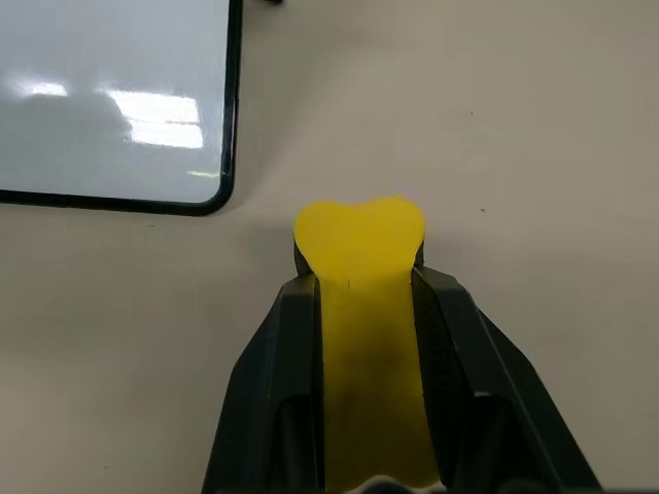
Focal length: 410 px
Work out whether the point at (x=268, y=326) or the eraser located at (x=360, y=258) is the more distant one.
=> the eraser located at (x=360, y=258)
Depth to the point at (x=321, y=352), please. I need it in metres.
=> ~0.075m
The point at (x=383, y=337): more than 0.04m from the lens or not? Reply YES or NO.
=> YES
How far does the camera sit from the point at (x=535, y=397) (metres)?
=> ~0.062m
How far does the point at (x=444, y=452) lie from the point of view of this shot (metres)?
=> ~0.071m
